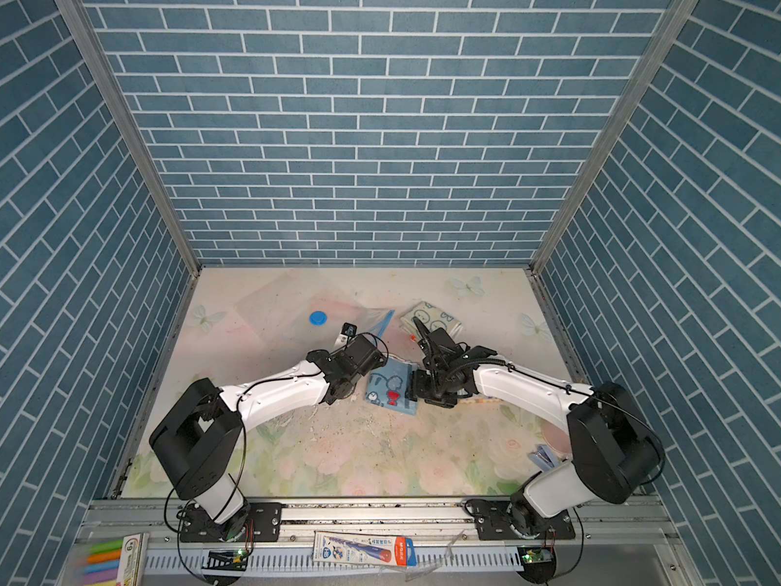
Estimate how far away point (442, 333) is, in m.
0.736
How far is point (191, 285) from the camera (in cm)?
124.8
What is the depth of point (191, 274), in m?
1.270
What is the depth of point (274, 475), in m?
0.817
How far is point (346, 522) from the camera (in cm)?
76.5
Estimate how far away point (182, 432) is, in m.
0.474
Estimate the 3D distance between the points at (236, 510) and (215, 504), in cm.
7.7
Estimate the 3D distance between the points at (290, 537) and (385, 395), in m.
0.365
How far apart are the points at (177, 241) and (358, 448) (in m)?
0.850
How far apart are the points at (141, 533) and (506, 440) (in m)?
0.820
